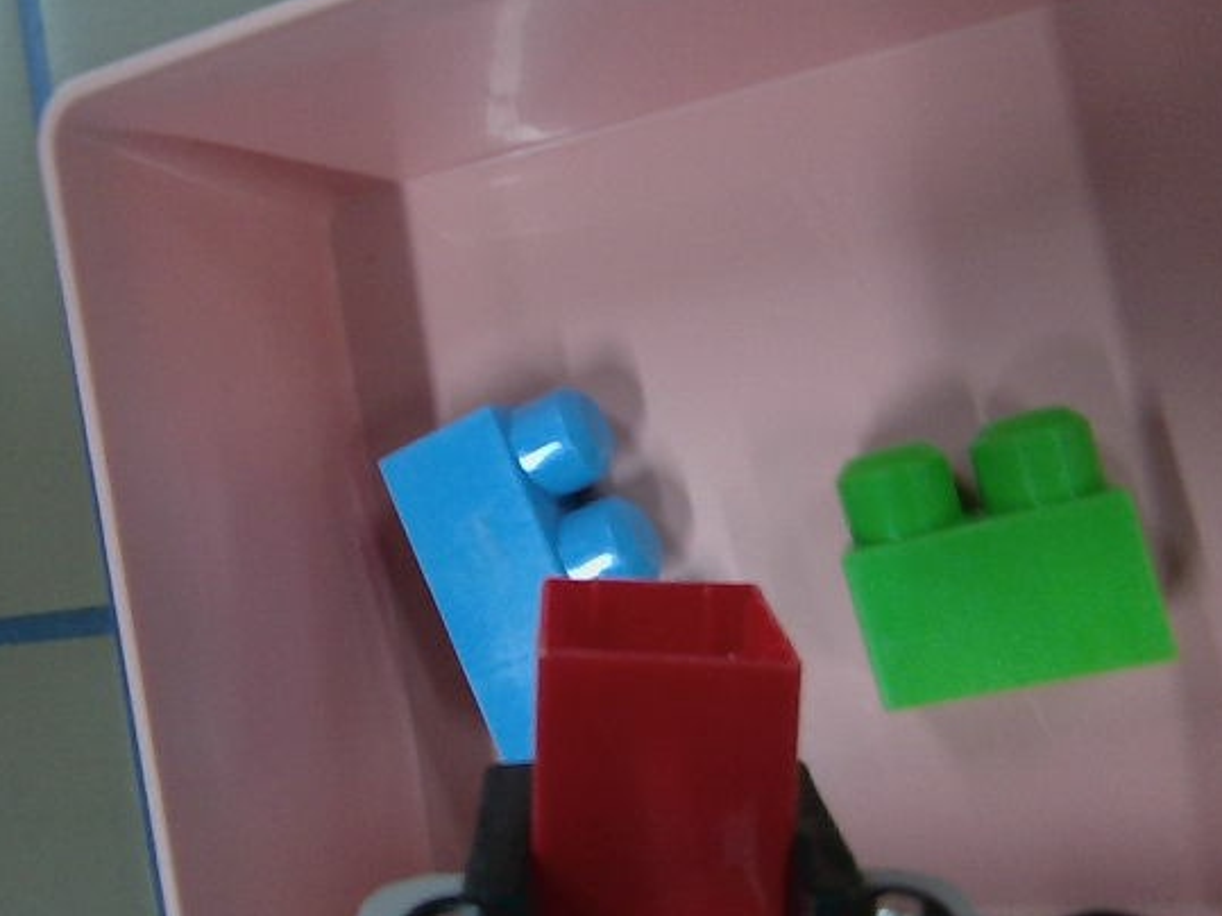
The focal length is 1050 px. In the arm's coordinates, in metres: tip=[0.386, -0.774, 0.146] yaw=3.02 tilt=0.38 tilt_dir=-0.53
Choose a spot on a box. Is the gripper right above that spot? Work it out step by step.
Box: pixel (817, 184)
Where the gripper would land: (644, 826)
Gap right in the picture ≈ 0.014 m
Gap up in the picture ≈ 0.131 m
Picture right, in the arm's axes = (cos(yaw), sin(yaw)) = (cos(3.02), sin(3.02)) = (-0.993, 0.121)
Picture up, in the arm's axes = (-sin(yaw), cos(yaw)) = (-0.121, -0.993)
Move = gap right × picture right + gap up × picture up = 0.014 × (-0.993, 0.121) + 0.131 × (-0.121, -0.993) = (-0.030, -0.128) m
New position = tip + move = (0.386, -0.774) + (-0.030, -0.128) = (0.356, -0.902) m
Distance to move = √((-0.030)² + (-0.128)²) = 0.131 m
Lined up (within 0.02 m)? 0.131 ≥ 0.02, so no
